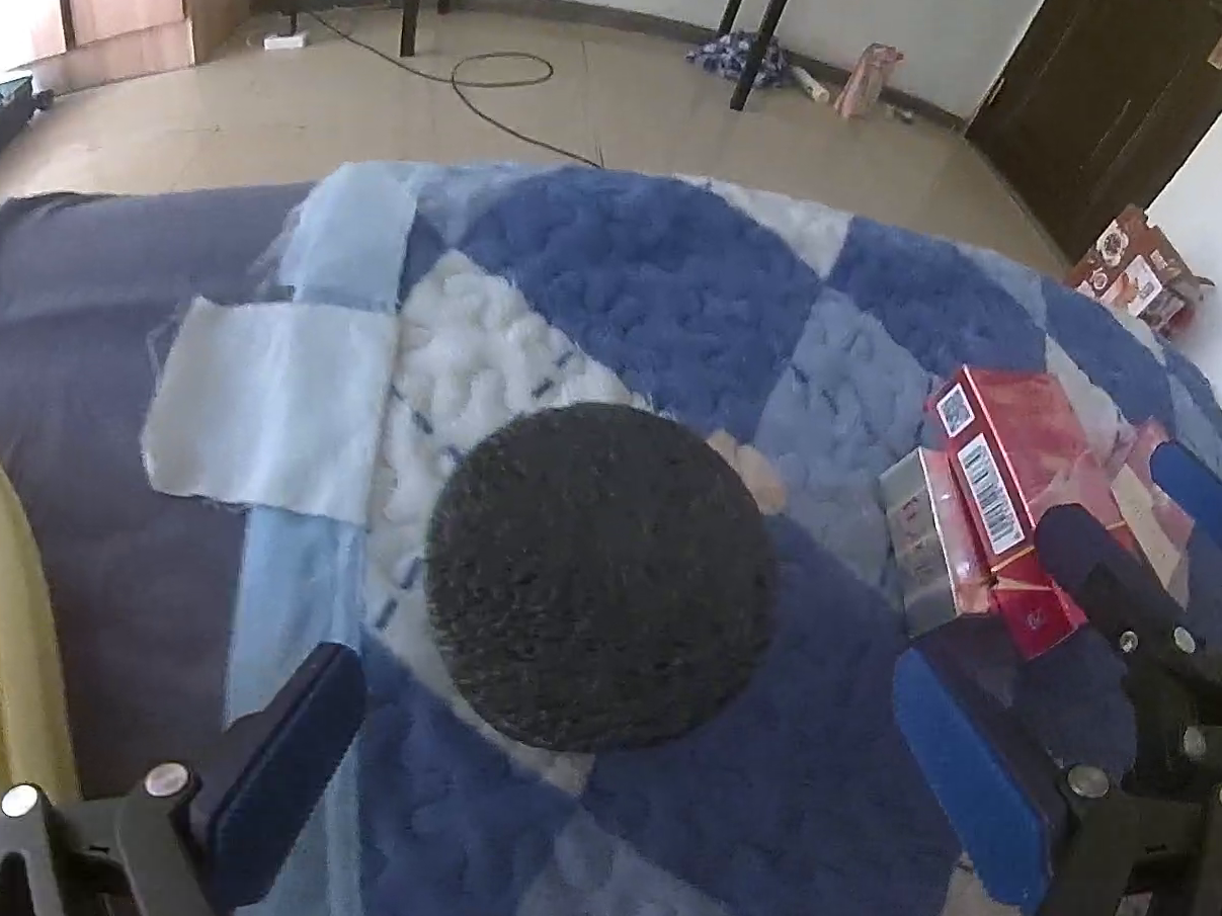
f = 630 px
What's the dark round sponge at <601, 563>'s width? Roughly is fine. Approximately 6 centimeters
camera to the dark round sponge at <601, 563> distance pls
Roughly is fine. Approximately 10 centimeters
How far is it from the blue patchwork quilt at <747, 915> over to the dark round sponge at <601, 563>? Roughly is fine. Approximately 10 centimeters
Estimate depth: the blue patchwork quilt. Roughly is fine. Approximately 12 centimeters
